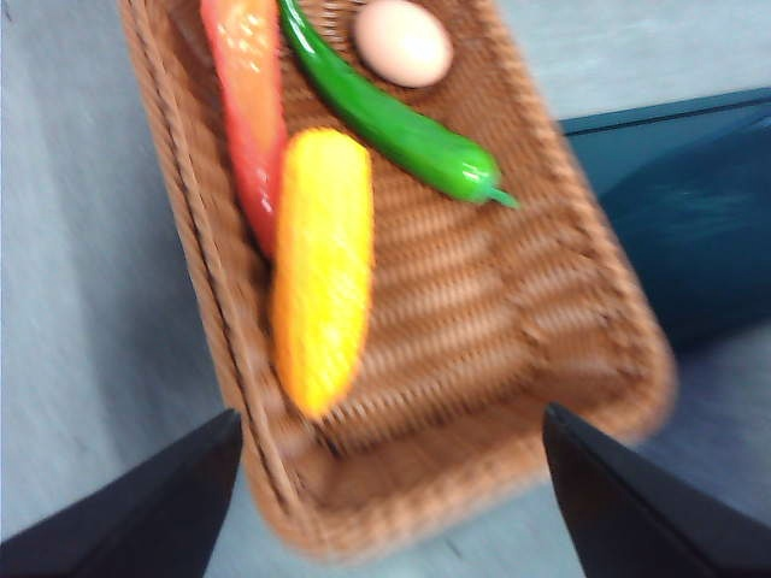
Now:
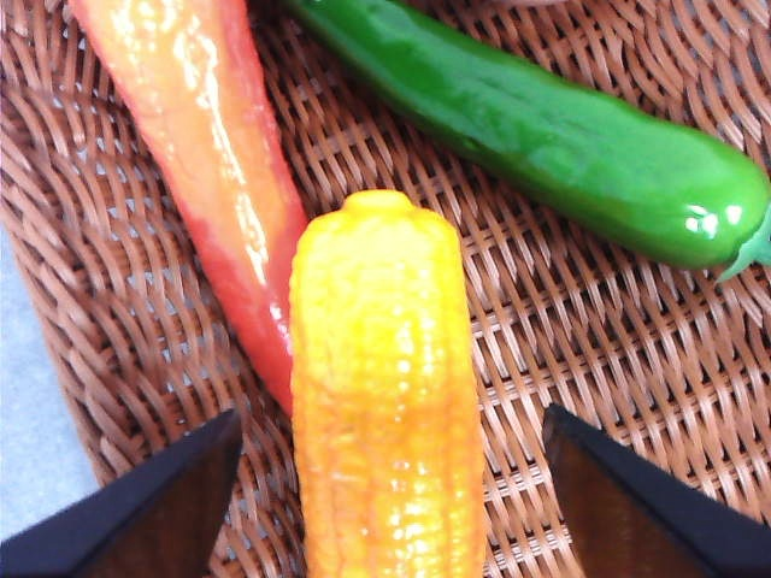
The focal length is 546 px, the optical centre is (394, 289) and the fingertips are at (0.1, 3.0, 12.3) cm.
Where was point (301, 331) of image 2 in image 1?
[294, 178]
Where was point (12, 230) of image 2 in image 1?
[146, 86]
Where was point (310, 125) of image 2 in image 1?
[292, 112]
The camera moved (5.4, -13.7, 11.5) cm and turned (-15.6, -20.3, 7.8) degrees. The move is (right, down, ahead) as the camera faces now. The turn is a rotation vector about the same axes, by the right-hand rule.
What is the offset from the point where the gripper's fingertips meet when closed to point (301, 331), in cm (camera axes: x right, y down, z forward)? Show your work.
Same point in image 1: (294, 178)
Lens distortion: small
With the camera's turn undone = (294, 178) rotated by (15.6, 20.3, -7.8) degrees = (463, 13)
Parallax in y = 13 − 331 = -318 px
Pixels from centre = 13 − 289 = -276 px
Depth = (focal length × move down − pixels from centre × move ahead) ÷ parallax = (546 × (-13.7) − (-276) × 11.5) ÷ (-318) = (-7480.2 − (-3174)) ÷ (-318) = -4306.2 ÷ (-318) = 13.5 cm
Right of the camera = (x − centre x) × depth ÷ focal length = (301 − 394) × 13.5 ÷ 546 = -2.3 cm
Down from the camera = (y − centre y) × depth ÷ focal length = (331 − 289) × 13.5 ÷ 546 = 1.0 cm
From the fingertips = (right, down, depth) − fingertips = (-2.3, 1.0, 13.5) − (0.1, 3.0, 12.3) = (-2.4, -2.0, 1.2) cm
Would the fingertips close on that exact spot? no
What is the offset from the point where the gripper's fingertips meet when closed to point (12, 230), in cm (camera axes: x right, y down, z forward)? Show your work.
Same point in image 1: (146, 86)
Lens distortion: small
With the camera's turn undone = (146, 86) rotated by (15.6, 20.3, -7.8) degrees = (302, -48)
Parallax in x = 302 − 12 = 290 px
Pixels from centre = 302 − 394 = -92 px
Depth = (focal length × move right − pixels from centre × move ahead) ÷ parallax = (546 × 5.4 − (-92) × 11.5) ÷ 290 = (2948.4 − (-1058)) ÷ 290 = 4006.4 ÷ 290 = 13.8 cm
Right of the camera = (x − centre x) × depth ÷ focal length = (12 − 394) × 13.8 ÷ 546 = -9.7 cm
Down from the camera = (y − centre y) × depth ÷ focal length = (230 − 289) × 13.8 ÷ 546 = -1.5 cm
From the fingertips = (right, down, depth) − fingertips = (-9.7, -1.5, 13.8) − (0.1, 3.0, 12.3) = (-9.8, -4.5, 1.5) cm
Would the fingertips close on that exact spot? no
